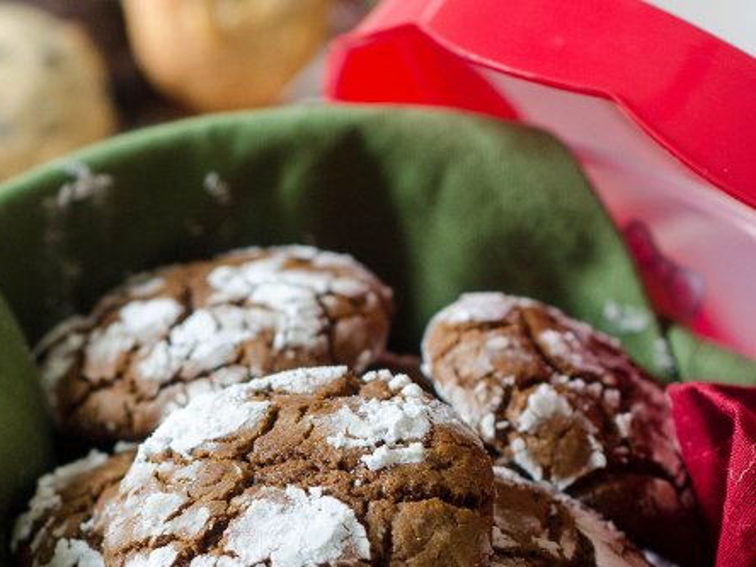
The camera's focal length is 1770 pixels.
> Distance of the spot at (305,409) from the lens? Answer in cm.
28.8 cm
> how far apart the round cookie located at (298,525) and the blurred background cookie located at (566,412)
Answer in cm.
6.6 cm
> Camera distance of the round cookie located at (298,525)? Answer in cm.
26.9 cm
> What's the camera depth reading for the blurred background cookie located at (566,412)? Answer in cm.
31.2 cm
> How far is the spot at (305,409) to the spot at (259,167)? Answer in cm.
10.0 cm
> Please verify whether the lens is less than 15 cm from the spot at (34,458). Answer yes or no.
No
